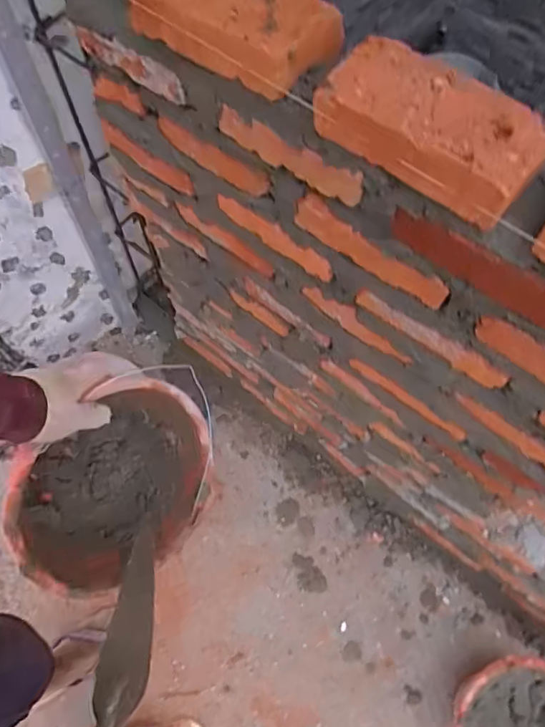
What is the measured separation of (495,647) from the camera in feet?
3.48

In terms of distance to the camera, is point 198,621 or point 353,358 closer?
point 353,358

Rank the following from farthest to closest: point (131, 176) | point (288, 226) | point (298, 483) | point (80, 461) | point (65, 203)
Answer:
point (298, 483)
point (65, 203)
point (131, 176)
point (80, 461)
point (288, 226)

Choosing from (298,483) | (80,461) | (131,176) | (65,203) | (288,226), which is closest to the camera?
(288,226)

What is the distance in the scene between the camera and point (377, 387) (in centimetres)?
76.2

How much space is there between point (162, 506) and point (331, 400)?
0.36 meters

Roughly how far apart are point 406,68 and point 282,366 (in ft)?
1.95

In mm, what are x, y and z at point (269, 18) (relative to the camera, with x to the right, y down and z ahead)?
(-3, -319, 475)

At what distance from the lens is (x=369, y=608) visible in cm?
109.9

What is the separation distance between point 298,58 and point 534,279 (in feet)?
0.95

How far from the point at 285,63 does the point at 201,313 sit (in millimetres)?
633

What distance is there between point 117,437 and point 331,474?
23.61 inches

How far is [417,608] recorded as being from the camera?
1.10 metres

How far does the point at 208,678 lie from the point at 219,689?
0.094 feet

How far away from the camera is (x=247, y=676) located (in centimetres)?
104.8

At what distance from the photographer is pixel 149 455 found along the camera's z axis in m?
0.76

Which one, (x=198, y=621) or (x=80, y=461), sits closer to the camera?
(x=80, y=461)

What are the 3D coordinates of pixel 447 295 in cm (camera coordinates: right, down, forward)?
(18.2, -7.1, 53.4)

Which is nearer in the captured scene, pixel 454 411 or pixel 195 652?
pixel 454 411

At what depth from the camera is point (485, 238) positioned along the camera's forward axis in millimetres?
444

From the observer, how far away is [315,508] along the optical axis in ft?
3.90

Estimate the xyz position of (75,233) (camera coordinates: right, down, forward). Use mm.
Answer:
(-404, -268, 1070)

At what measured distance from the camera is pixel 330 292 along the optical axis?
672 millimetres
